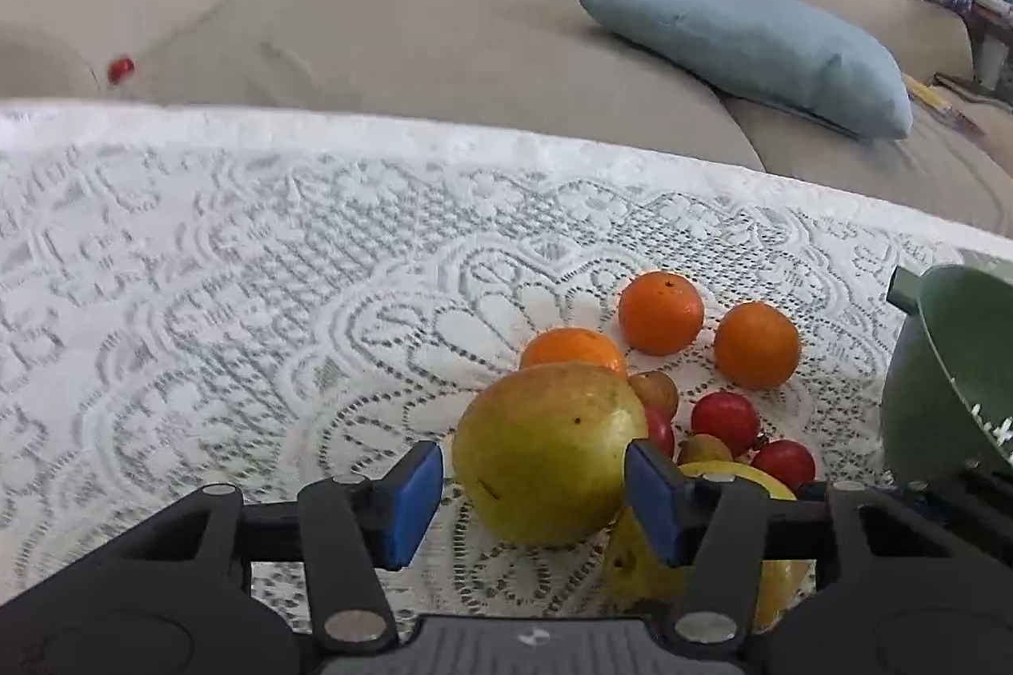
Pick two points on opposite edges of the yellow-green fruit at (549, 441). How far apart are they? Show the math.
True size ≈ 6.0 cm
Edge pixels: (549, 364), (549, 545)
Apparent size = 545 - 364 = 181 px
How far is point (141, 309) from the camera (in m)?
0.258
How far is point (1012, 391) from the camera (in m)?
0.295
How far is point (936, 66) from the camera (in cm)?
118.9
